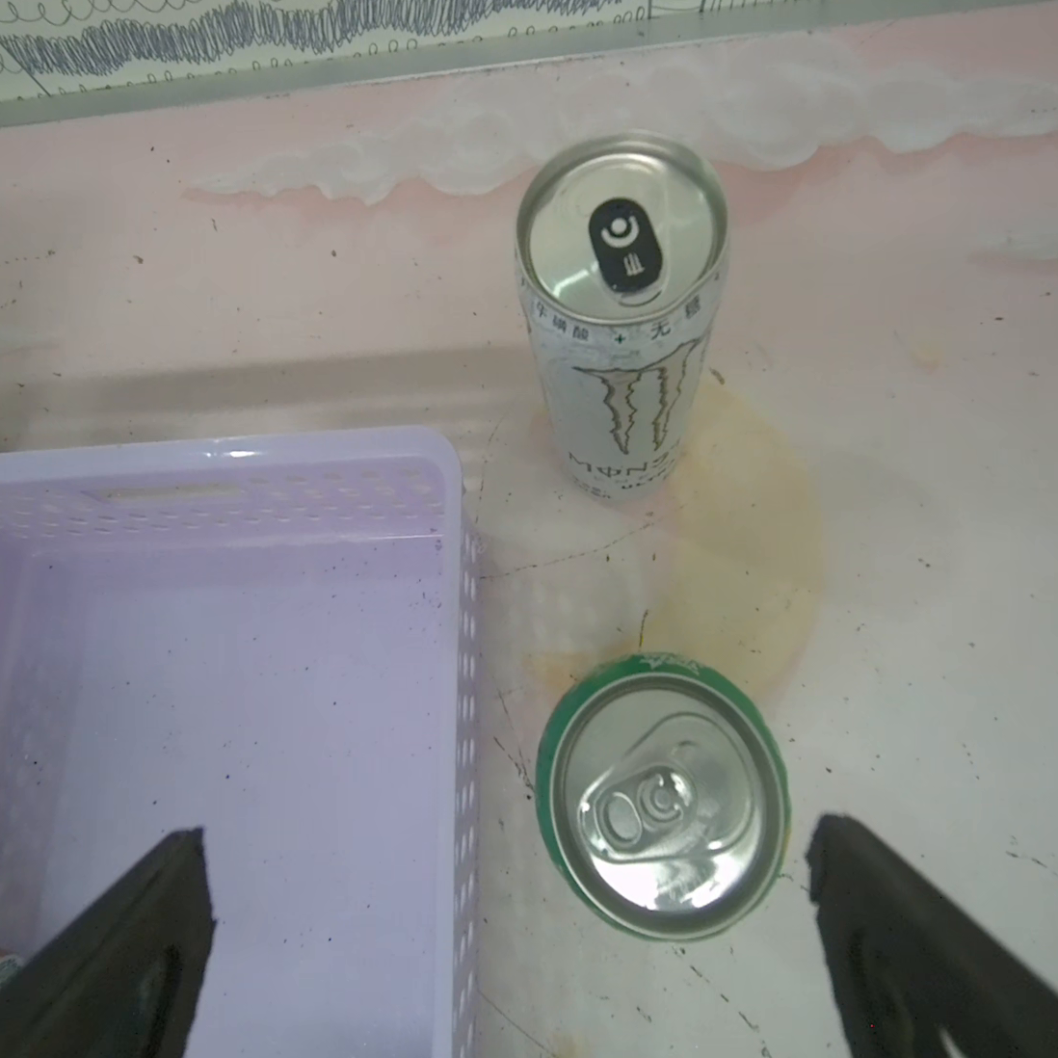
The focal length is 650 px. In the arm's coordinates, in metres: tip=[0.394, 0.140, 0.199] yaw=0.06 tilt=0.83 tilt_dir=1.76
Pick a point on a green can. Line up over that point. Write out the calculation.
Green can: at (666, 794)
Where the gripper would land: (549, 816)
Gap right in the picture ~ 0.028 m
Gap up in the picture ~ 0.004 m
Picture right, in the arm's axes = (cos(yaw), sin(yaw)) = (cos(0.06), sin(0.06)) = (0.998, 0.060)
Picture up, in the arm's axes = (-sin(yaw), cos(yaw)) = (-0.060, 0.998)
Move = gap right * picture right + gap up * picture up = 0.028 * (0.998, 0.060) + 0.004 * (-0.060, 0.998) = (0.028, 0.006) m
Target = tip + move = (0.394, 0.140) + (0.028, 0.006) = (0.422, 0.146) m
Length of the move = sqrt(0.028**2 + 0.006**2) = 0.029 m
Lined up to begin with (within 0.02 m)? 0.029 >= 0.02, so no
